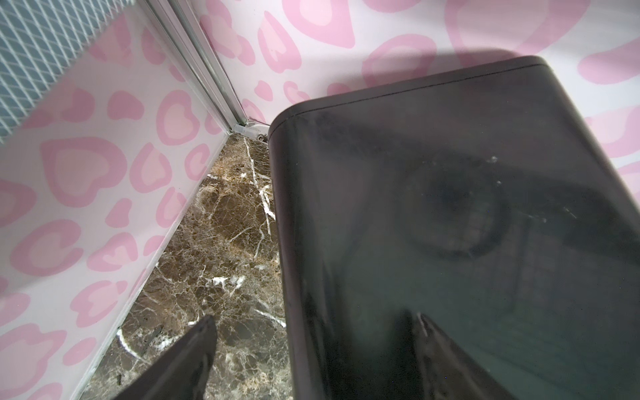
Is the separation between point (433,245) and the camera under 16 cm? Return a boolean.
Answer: true
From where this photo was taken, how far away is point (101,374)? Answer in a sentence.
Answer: From where the picture was taken, point (101,374) is about 27.7 cm away.
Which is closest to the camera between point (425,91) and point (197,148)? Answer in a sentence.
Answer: Between point (425,91) and point (197,148), the lens is nearest to point (425,91).
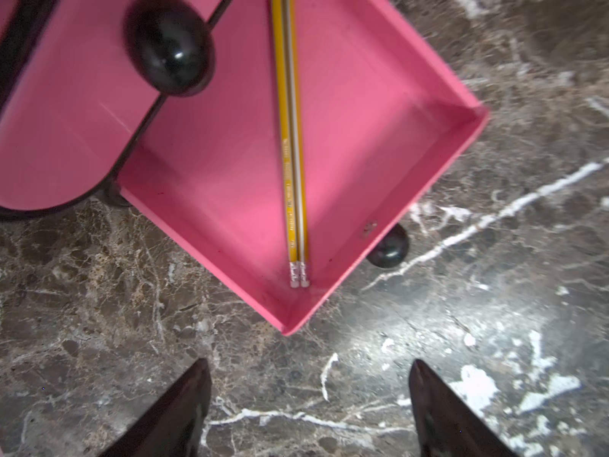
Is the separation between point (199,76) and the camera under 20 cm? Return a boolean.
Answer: true
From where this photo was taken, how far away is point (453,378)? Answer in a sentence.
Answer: From where the picture was taken, point (453,378) is about 20.3 cm away.
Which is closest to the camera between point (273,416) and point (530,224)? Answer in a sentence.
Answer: Between point (273,416) and point (530,224), the lens is nearest to point (530,224).
